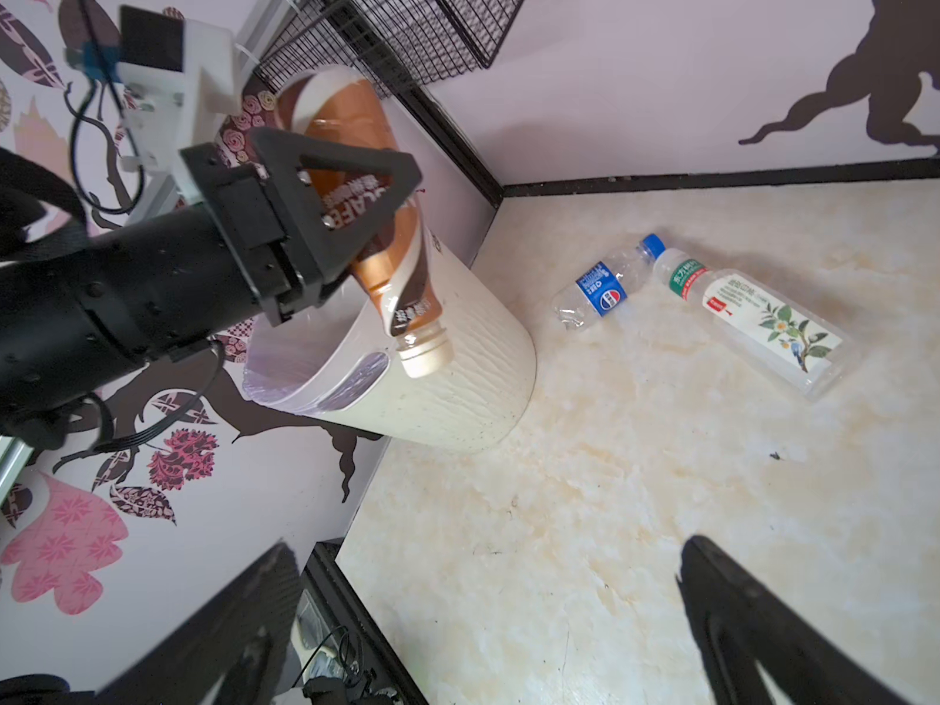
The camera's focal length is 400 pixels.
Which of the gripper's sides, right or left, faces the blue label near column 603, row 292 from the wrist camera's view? Right.
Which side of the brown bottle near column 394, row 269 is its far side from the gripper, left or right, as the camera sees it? Left.
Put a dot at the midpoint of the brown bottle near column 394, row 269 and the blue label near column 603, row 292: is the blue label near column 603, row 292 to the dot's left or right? Right.
